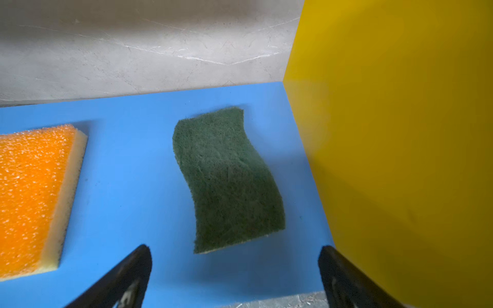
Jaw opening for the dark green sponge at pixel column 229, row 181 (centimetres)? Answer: 6.5 centimetres
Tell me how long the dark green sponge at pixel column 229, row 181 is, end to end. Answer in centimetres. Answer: 11.1 centimetres
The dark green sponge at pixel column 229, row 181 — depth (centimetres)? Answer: 13.8 centimetres
